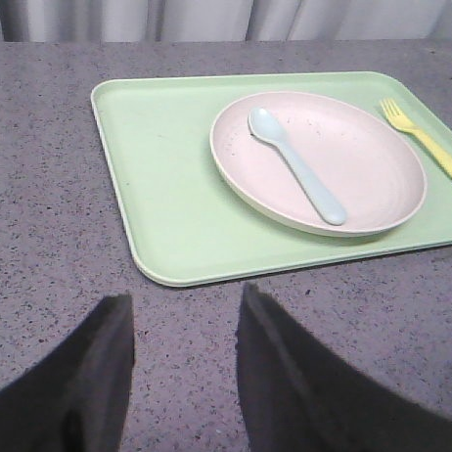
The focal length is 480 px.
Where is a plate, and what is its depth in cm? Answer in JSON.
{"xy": [359, 157], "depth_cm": 48.1}
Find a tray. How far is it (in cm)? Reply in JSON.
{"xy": [195, 234], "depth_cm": 38.8}
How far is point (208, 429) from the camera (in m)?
0.29
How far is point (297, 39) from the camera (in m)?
0.68
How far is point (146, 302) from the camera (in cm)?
34.0
